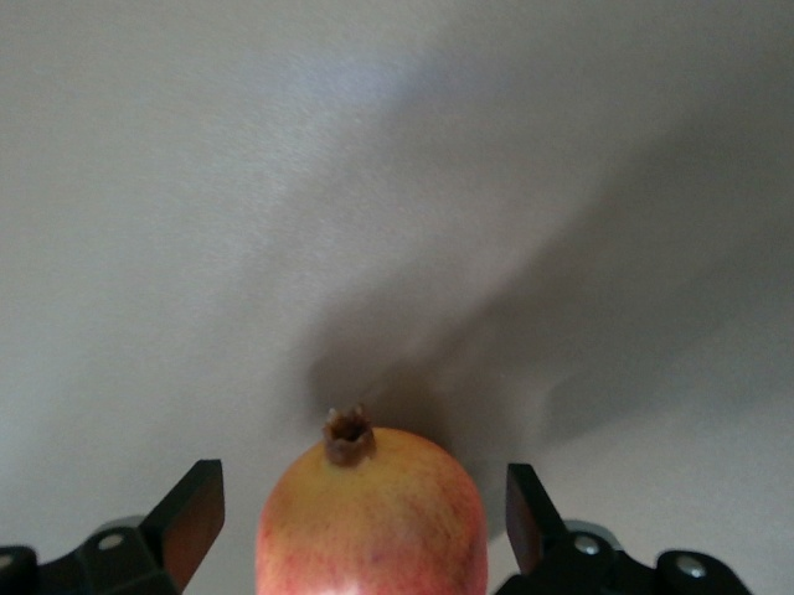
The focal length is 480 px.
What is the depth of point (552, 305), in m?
0.16
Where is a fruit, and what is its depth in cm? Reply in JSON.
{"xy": [376, 513], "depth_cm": 12.9}
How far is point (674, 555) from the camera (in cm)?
9.9
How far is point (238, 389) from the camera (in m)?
0.19
